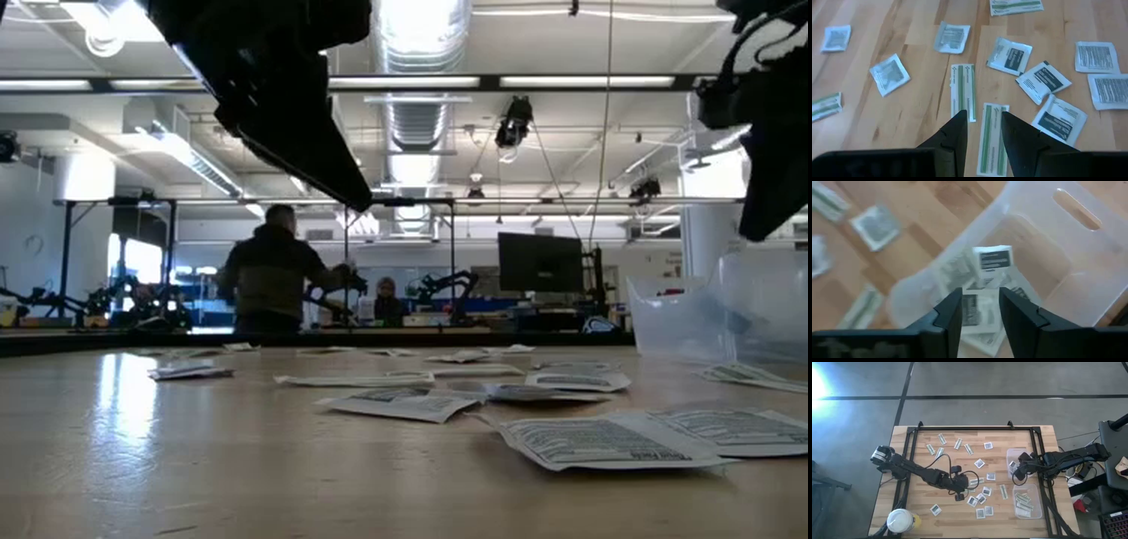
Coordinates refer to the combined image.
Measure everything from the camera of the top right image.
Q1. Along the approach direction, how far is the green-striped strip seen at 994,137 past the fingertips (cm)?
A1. Looks like 7.3 centimeters.

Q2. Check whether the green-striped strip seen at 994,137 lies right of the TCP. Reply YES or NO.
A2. YES

